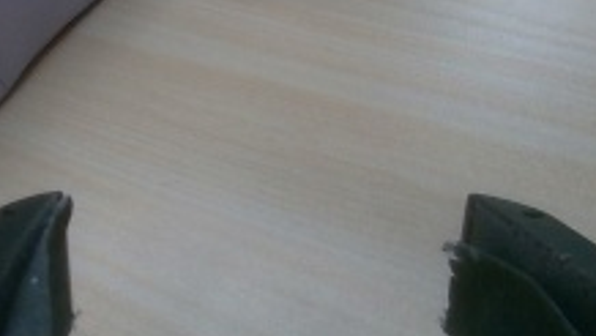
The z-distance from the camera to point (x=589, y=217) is 15.0 centimeters.
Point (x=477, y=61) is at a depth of 18.7 centimeters.
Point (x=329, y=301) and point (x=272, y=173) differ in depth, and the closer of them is point (x=329, y=301).
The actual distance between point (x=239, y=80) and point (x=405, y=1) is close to 6.3 centimeters.
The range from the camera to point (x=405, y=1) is 20.8 centimeters.
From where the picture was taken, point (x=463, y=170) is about 16.1 centimeters away.
